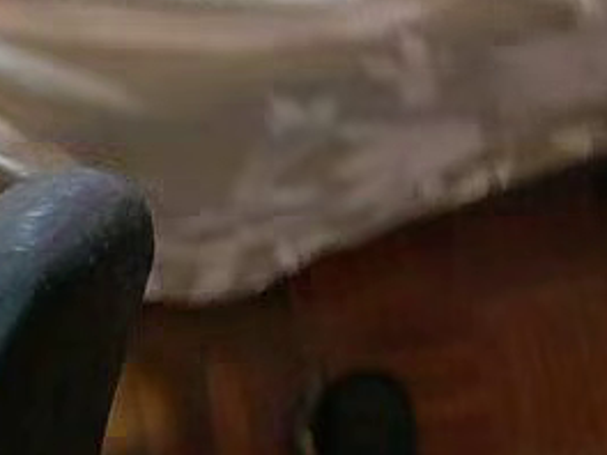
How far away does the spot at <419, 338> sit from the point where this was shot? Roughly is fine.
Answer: 70 cm.
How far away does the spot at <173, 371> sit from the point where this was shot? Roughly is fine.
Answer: 72 cm.
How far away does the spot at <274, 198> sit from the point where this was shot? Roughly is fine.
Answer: 35 cm.
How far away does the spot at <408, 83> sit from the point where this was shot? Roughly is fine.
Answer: 30 cm.
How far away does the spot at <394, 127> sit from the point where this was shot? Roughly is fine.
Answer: 32 cm.
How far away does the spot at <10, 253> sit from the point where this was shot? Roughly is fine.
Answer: 8 cm.
